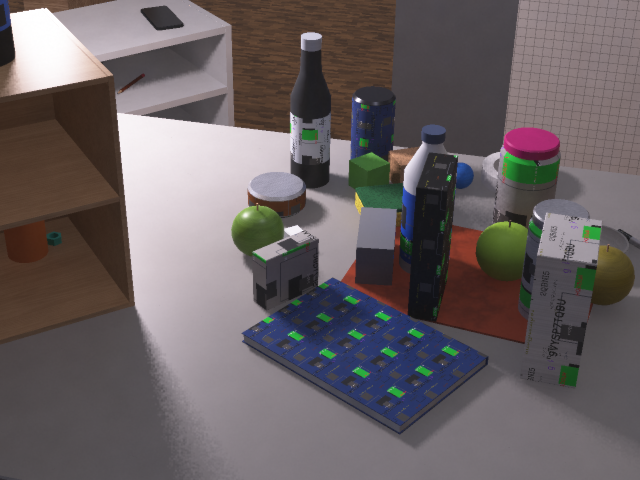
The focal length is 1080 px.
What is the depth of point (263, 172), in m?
1.677
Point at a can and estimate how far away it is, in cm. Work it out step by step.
Position in the image: (278, 193)
Edges: (248, 195), (305, 195)
Apparent size = 305 - 248 = 57 px
True size ≈ 8.2 cm
Depth = focal length × true size / apparent size = 1080 × 8.2 / 57 = 155.4 cm
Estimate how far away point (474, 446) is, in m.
1.156
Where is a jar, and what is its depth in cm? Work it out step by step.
Position in the image: (525, 174)
Edges: (498, 174), (556, 181)
Apparent size = √((556 - 498)² + (181 - 174)²) = 58 px
True size ≈ 7.7 cm
Depth = focal length × true size / apparent size = 1080 × 7.7 / 58 = 143.4 cm
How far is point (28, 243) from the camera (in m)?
1.423
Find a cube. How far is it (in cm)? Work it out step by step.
Position in the image: (368, 171)
Edges: (349, 173), (389, 166)
Apparent size = √((389 - 349)² + (173 - 166)²) = 41 px
True size ≈ 6.0 cm
Depth = focal length × true size / apparent size = 1080 × 6.0 / 41 = 158.0 cm
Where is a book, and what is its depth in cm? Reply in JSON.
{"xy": [366, 353], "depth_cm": 127.0}
